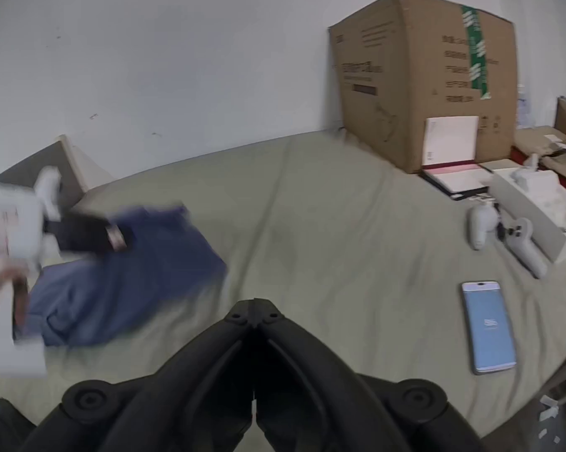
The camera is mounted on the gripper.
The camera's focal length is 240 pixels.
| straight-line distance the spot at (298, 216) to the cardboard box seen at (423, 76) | 489 millimeters |
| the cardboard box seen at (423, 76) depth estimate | 460 millimeters |
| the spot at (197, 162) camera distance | 999 millimeters |
